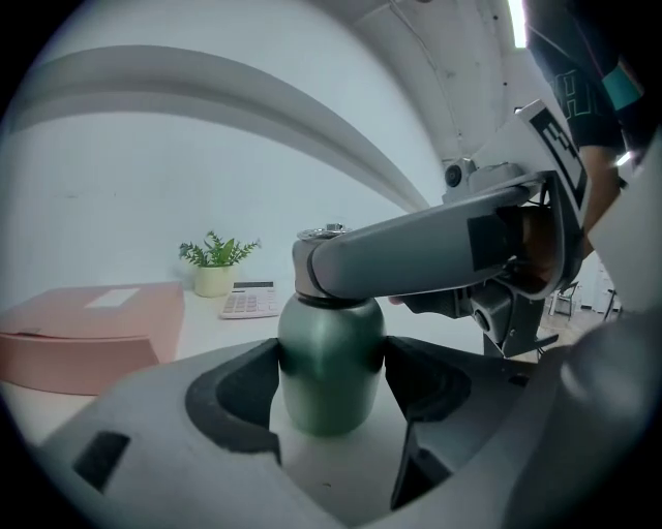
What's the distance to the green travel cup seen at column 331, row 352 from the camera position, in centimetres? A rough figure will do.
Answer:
6 centimetres
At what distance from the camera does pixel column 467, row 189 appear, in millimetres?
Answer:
82 millimetres
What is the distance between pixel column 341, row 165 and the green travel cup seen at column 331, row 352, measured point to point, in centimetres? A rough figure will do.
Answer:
93 centimetres
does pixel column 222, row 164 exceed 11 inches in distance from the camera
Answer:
yes
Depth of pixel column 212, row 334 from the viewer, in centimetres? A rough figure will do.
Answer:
19 centimetres
